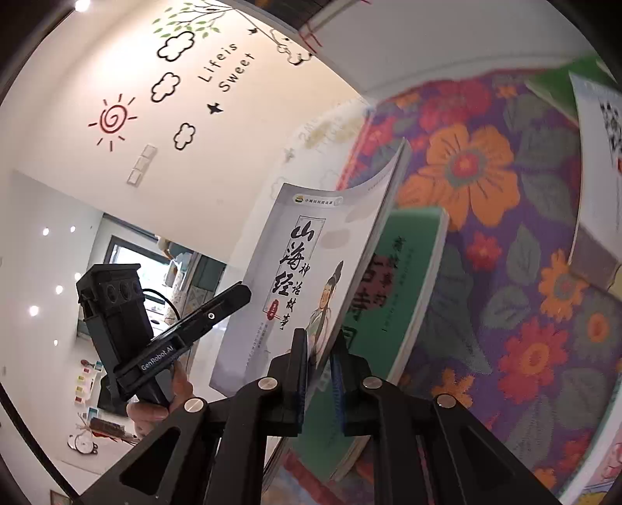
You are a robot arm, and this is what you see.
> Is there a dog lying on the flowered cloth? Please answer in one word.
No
> How far off is the floral mat near x=505, y=233 from whoever took this picture? Tell me briefly.
Approximately 12.5cm.
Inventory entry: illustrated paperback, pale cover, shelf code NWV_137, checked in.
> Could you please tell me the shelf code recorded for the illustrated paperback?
The shelf code recorded for the paperback is NWV_137.
> how far away is the green book near x=396, y=295 from the camera in this shot
Answer in a sentence.
That's 15.9cm.
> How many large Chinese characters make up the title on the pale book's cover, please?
Three characters
> What is the true 3D distance from the spot at x=114, y=231 to the spot at x=278, y=138? Answer in a sentence.
My estimate is 390.1cm.
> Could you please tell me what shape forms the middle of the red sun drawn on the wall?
The middle of the red sun is a spiral.
